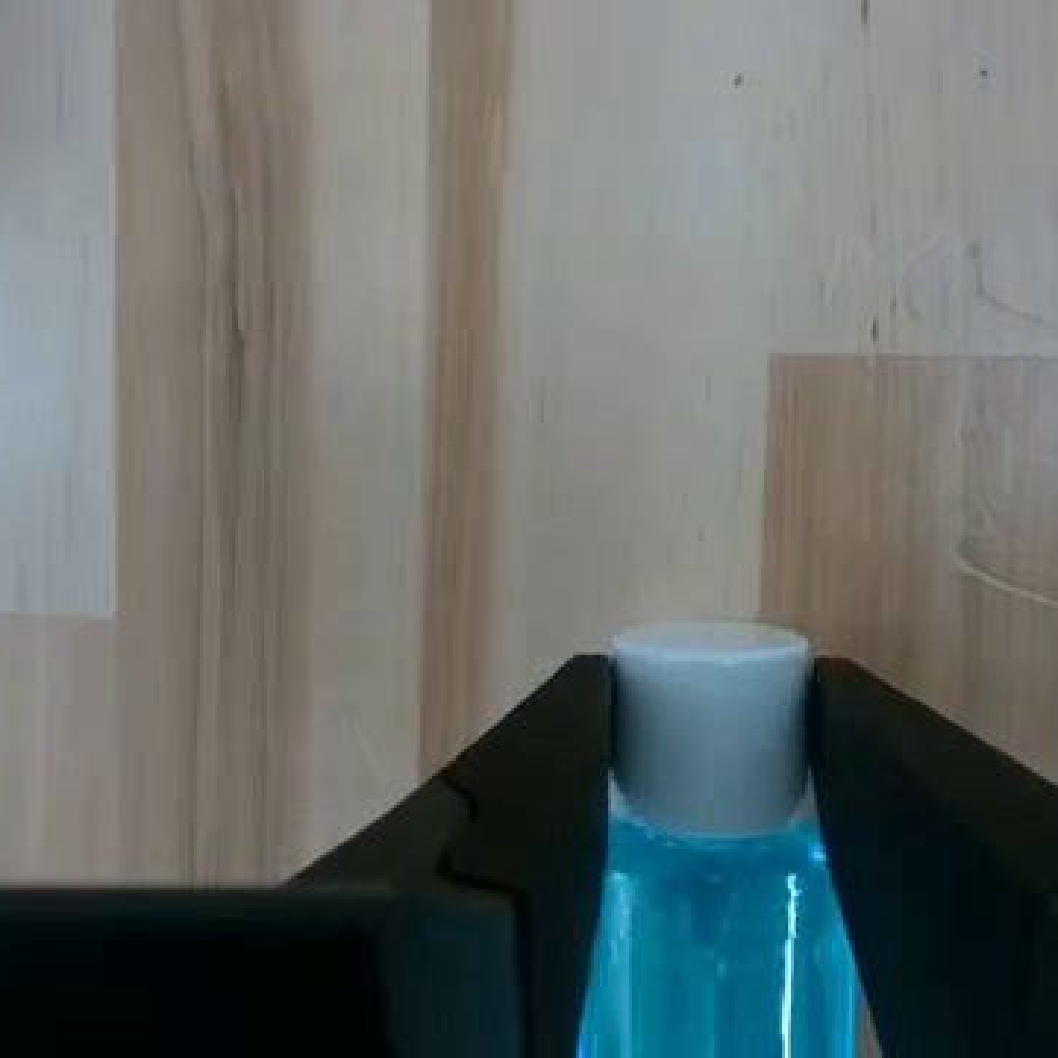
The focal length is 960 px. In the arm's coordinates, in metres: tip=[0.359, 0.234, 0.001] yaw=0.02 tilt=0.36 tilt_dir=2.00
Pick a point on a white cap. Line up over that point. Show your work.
White cap: at (706, 724)
Going straight down, the gripper lands at: (713, 694)
Offset right in the image ≈ 0.000 m
Offset up in the image ≈ 0.000 m
Image right, in the arm's axes = (cos(yaw), sin(yaw)) = (cos(0.02), sin(0.02)) = (1.000, 0.020)
Image up, in the arm's axes = (-sin(yaw), cos(yaw)) = (-0.020, 1.000)
Move = offset right × image right + offset up × image up = 0.000 × (1.000, 0.020) + 0.000 × (-0.020, 1.000) = (0.000, 0.000) m
New position = tip + move = (0.359, 0.234) + (0.000, 0.000) = (0.359, 0.234) m
Length of the move = √(0.000² + 0.000²) = 0.000 m
Lined up before moving (within 0.02 m)? 0.000 < 0.02, so yes
